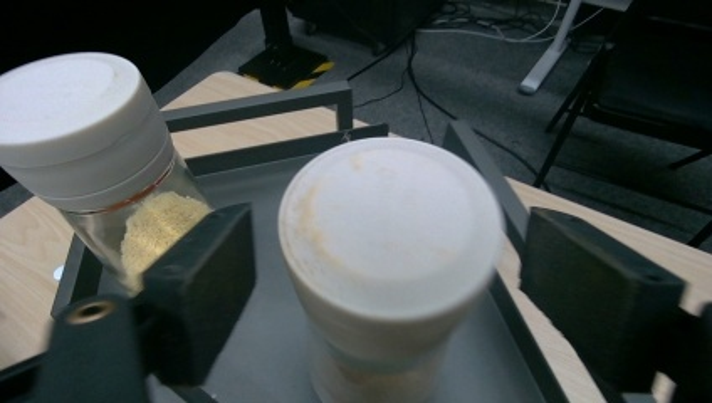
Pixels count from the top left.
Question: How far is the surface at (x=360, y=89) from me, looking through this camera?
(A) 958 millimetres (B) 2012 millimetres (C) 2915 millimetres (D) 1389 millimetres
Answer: (B)

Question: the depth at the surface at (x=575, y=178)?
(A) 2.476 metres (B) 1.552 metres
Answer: (B)

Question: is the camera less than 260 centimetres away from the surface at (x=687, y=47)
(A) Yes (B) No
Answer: (A)

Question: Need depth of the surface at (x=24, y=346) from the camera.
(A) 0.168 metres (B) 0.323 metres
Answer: (B)

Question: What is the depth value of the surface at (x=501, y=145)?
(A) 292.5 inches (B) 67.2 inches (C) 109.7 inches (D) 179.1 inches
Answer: (B)

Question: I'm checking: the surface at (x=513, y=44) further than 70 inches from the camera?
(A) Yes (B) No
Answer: (A)

